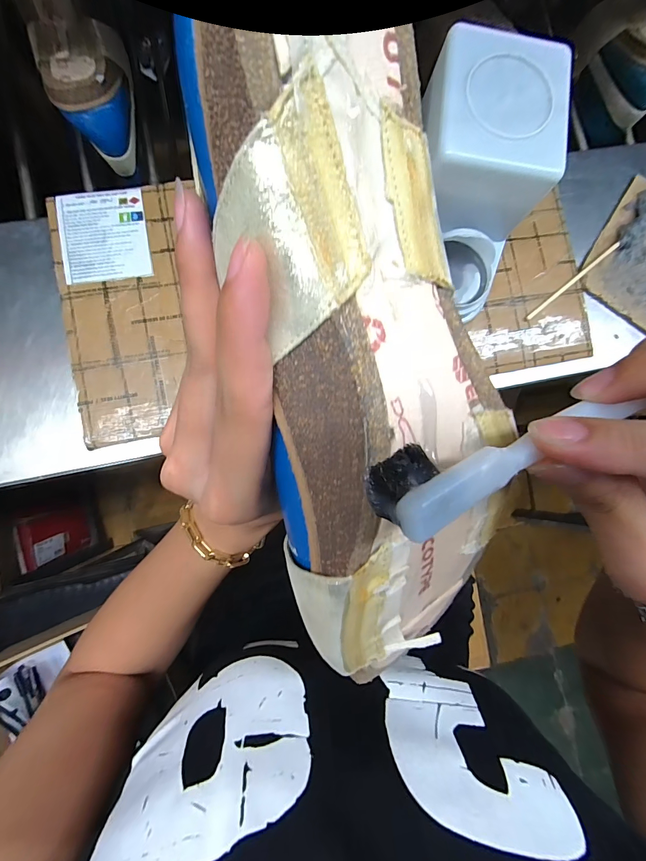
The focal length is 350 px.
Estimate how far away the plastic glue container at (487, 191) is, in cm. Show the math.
Endpoints: (484, 26), (467, 322)
Actual size: about 25.1 cm
Size in the image = sqrt((484 - 467)^2 + (322 - 26)^2) = 296 px
Depth = focal length * actual size / size in the image = 350 * 25.1 / 296 = 29.7 cm
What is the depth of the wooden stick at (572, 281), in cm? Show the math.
Endpoints: (526, 321), (620, 242)
Actual size: about 12.3 cm
Size in the image = sqrt((620 - 526)^2 + (321 - 242)^2) = 123 px
Depth = focal length * actual size / size in the image = 350 * 12.3 / 123 = 35.0 cm
